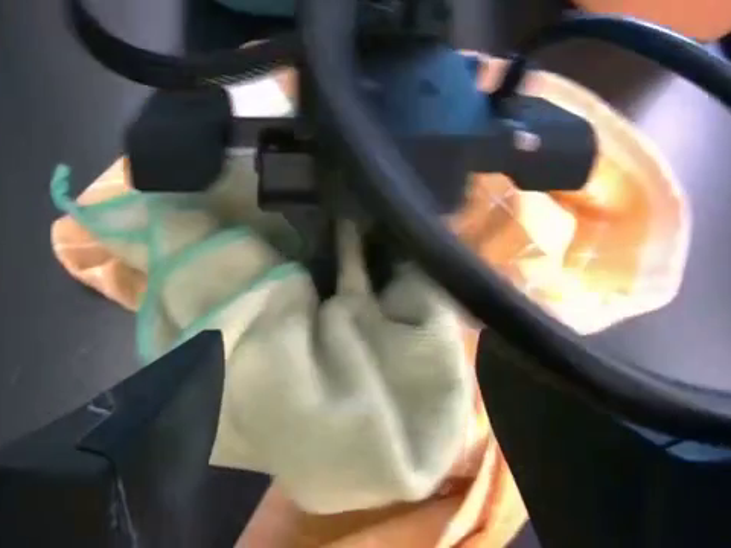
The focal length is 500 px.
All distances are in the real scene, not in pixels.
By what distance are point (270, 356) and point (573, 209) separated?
176 millimetres

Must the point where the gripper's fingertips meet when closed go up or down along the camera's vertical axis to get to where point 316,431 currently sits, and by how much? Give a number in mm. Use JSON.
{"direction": "down", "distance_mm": 41}

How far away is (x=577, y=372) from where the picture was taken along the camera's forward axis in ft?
0.237

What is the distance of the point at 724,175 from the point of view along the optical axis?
0.406 meters

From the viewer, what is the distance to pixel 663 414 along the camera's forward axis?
0.222 ft

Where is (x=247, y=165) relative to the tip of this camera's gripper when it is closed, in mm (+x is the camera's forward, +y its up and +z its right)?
(99, 65, -50)

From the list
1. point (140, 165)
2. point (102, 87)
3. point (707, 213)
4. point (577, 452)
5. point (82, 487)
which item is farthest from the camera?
point (707, 213)

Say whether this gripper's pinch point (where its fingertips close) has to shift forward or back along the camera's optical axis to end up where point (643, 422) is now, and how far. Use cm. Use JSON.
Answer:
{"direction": "back", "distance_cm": 4.1}

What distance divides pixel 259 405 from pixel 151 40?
24.8cm

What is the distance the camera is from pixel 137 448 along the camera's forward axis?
0.200ft

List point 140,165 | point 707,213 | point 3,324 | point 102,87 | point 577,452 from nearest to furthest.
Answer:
point 577,452 < point 140,165 < point 3,324 < point 102,87 < point 707,213

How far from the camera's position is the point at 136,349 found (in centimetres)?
23.8

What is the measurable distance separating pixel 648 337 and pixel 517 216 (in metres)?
0.149

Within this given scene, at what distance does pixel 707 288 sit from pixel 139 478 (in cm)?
39.9

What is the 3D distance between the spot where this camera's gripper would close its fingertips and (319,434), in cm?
9.1

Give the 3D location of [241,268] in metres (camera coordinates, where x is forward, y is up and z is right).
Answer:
(0.209, 0.002, -0.053)

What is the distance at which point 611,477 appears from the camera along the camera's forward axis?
0.232 feet

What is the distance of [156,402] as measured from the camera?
0.227ft

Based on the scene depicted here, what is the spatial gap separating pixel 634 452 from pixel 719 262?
1.231ft

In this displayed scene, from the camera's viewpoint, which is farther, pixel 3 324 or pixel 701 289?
pixel 701 289

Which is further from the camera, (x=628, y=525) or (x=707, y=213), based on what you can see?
(x=707, y=213)

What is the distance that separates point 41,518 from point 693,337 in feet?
1.274

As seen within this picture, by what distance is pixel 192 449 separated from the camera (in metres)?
0.082

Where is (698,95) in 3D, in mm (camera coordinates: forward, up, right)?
(430, 146, 270)

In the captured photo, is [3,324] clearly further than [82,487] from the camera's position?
Yes

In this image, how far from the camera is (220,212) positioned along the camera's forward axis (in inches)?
8.44

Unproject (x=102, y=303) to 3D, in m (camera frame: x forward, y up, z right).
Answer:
(0.240, -0.015, -0.134)
